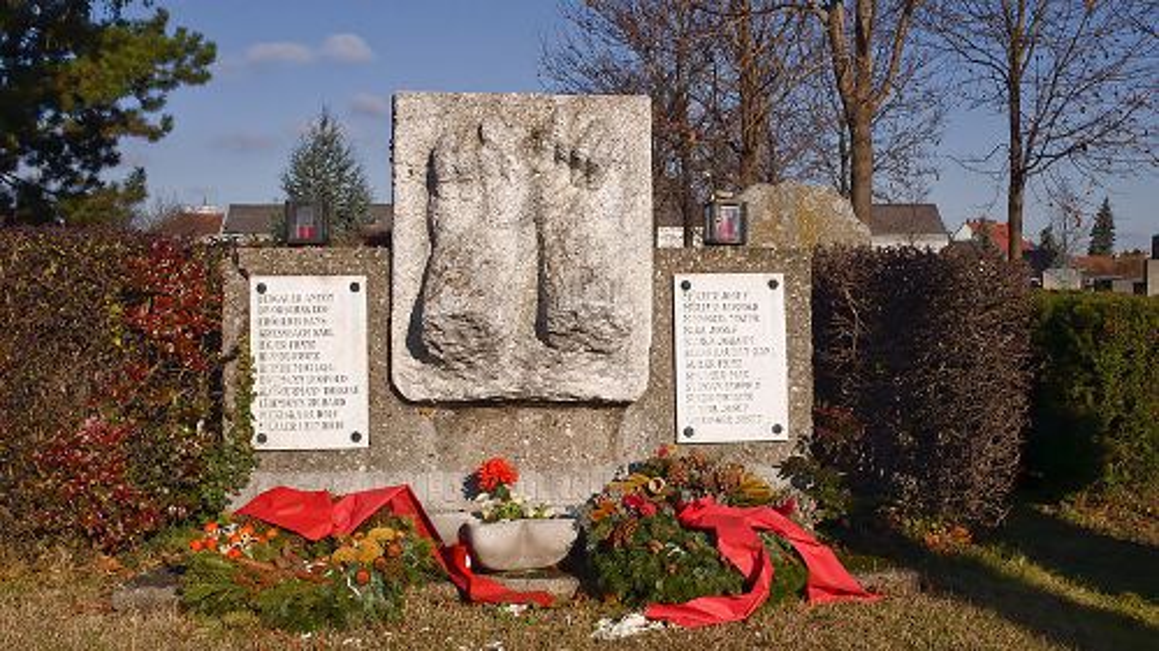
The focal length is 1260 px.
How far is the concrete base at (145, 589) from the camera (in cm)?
591.0
